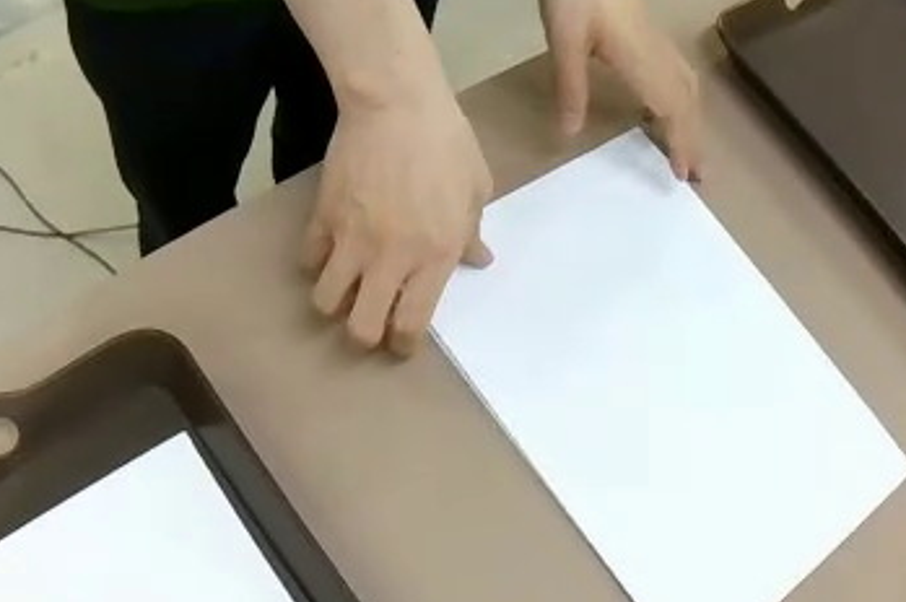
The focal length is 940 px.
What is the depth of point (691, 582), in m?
0.523
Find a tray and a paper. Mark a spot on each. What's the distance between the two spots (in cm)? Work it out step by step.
Tray: pixel (891, 79), depth ≈ 70.5 cm
Paper: pixel (647, 372), depth ≈ 56.4 cm
Difference in the image plane ≈ 33.2 cm
Depth difference = 70.5 - 56.4 = 14.1 cm
Total distance = √(difference in the image plane² + depth difference²) = √(33.2² + 14.1²) = 36.1 cm
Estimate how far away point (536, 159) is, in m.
0.602
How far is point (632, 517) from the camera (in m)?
0.530
